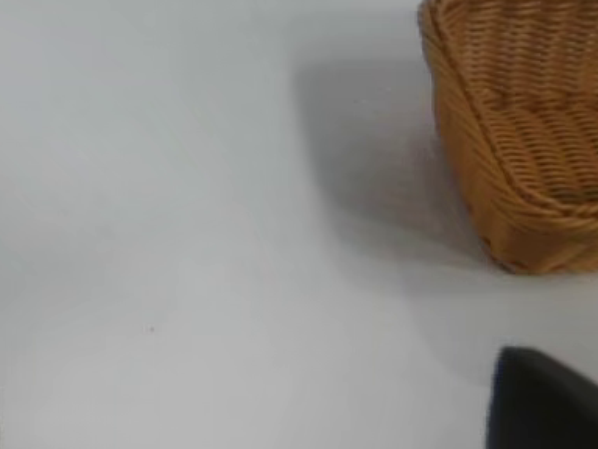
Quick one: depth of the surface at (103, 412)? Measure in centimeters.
I'd estimate 38.7 cm.
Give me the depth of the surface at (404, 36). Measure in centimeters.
It's roughly 61.4 cm from the lens.
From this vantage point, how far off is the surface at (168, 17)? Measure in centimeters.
It's 59.7 cm away.
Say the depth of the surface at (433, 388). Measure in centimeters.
Looks like 42.0 cm.
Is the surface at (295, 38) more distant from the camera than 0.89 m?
no
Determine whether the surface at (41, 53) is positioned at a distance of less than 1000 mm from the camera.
yes
